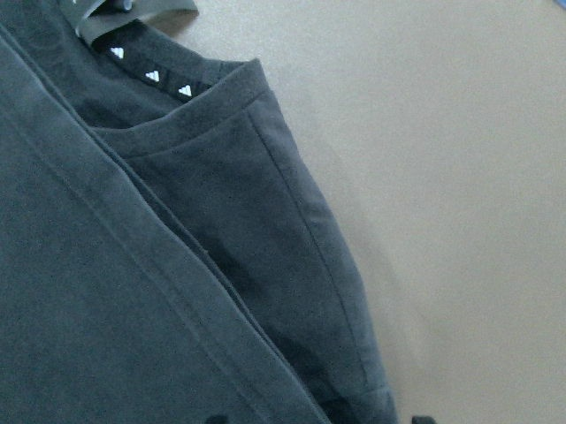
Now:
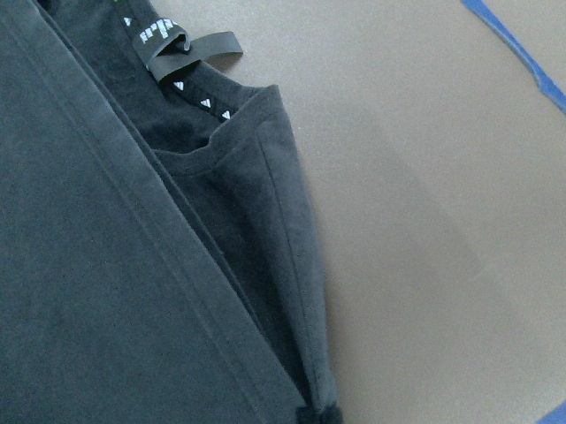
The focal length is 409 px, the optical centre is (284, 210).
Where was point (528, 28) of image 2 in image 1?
out of view
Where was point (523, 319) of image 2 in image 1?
out of view
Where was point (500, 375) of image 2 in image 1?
out of view
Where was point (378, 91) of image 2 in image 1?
[439, 91]
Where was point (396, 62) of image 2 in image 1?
[459, 55]
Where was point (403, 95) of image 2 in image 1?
[470, 96]
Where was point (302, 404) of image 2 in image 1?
out of view
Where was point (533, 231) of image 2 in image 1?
out of view
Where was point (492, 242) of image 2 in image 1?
out of view
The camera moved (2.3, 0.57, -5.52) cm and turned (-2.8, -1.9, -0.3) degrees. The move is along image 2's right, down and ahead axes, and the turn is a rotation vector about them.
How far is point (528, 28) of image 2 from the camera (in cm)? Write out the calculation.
Match in image 1: out of view, so can't triangulate
Depth by eye: about 23.9 cm
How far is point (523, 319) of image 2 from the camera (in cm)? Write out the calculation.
Match in image 1: out of view, so can't triangulate
Depth by eye: about 21.6 cm
